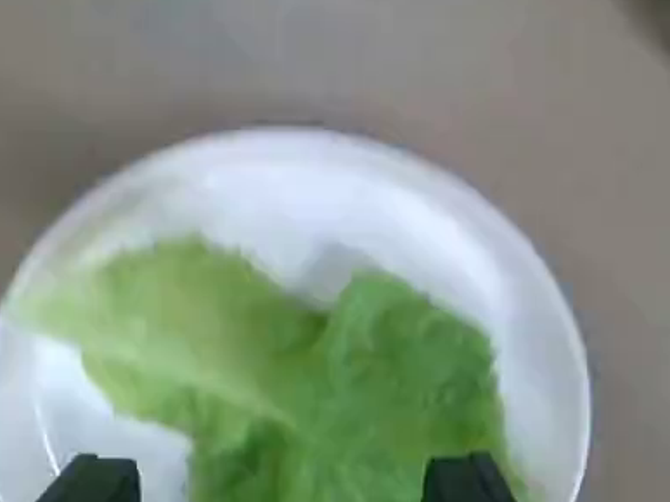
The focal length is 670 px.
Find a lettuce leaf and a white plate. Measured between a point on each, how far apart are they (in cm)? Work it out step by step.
Lettuce leaf: pixel (314, 414), depth ~ 21.2 cm
White plate: pixel (321, 203), depth ~ 20.3 cm
Offset across the image ~ 6.6 cm
Depth offset = 21.2 - 20.3 = 0.9 cm
Total distance = sqrt(offset across the image**2 + depth offset**2) = sqrt(6.6**2 + 0.9**2) = 6.7 cm
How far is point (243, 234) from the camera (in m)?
0.21
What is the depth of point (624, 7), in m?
0.20
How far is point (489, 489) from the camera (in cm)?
12.0
